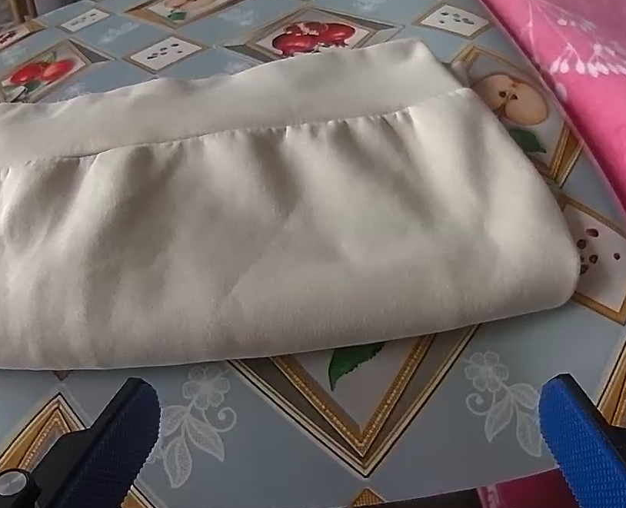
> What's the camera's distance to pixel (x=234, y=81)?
About 310 mm.
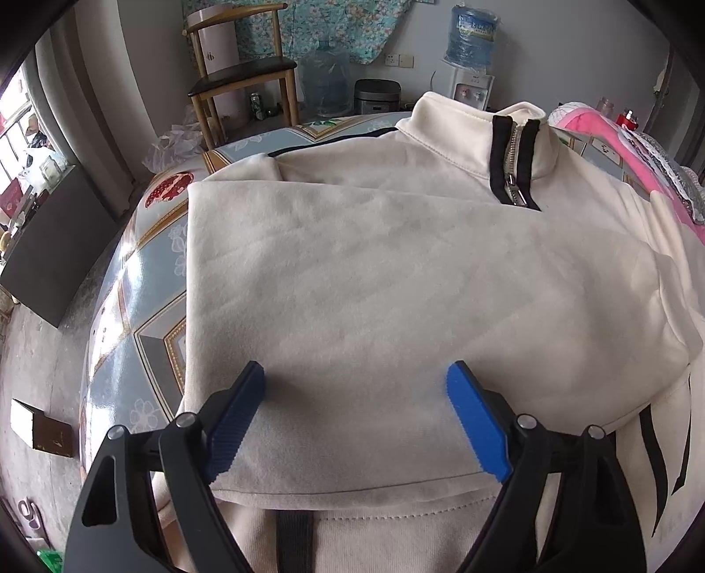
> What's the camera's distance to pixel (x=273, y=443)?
About 96 mm.
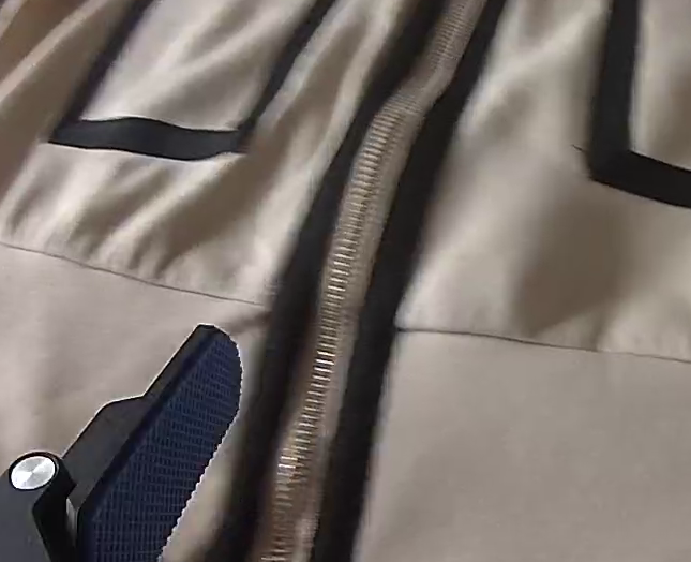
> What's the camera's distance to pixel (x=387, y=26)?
About 248 mm.
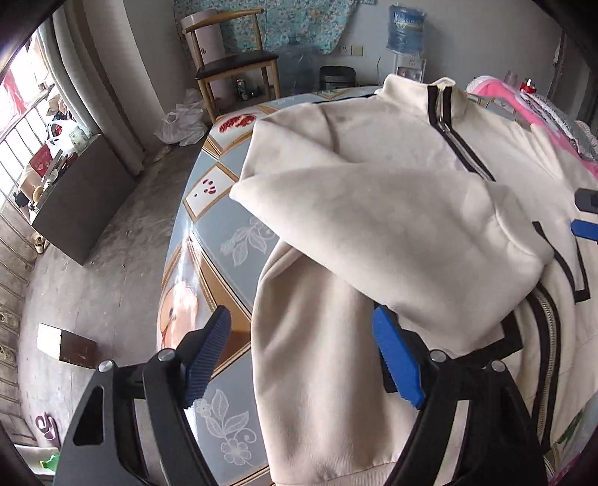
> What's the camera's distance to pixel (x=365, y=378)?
About 121 mm.
